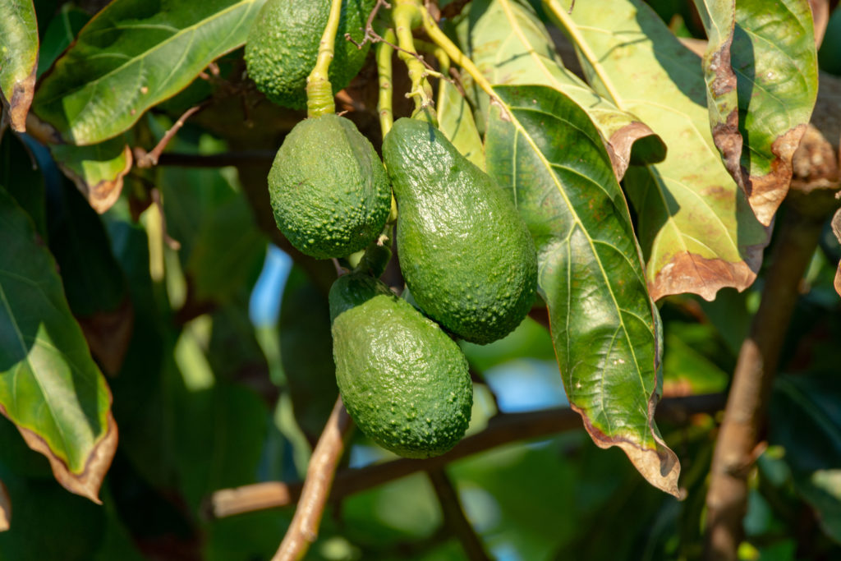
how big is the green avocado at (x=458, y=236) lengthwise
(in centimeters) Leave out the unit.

9.6

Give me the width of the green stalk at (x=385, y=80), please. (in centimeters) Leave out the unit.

0.5

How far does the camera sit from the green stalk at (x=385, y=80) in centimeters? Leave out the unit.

57.9

